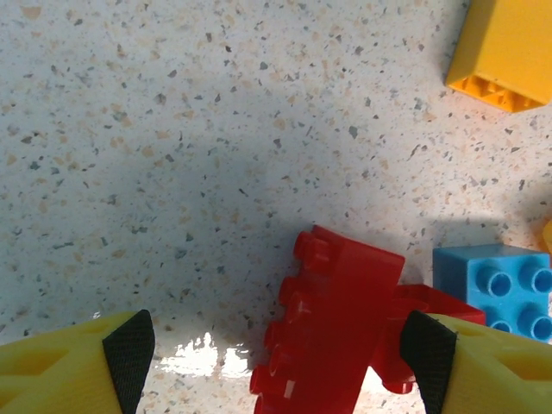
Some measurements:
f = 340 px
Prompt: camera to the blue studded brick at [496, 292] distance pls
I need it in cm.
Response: 10.9 cm

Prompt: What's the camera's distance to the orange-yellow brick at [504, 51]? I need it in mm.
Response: 110 mm

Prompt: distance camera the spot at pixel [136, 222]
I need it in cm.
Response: 11.1 cm

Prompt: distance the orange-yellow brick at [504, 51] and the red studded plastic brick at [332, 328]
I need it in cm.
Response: 10.6 cm

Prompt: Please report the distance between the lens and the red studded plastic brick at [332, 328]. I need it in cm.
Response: 9.3 cm

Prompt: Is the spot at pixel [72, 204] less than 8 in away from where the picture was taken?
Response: yep

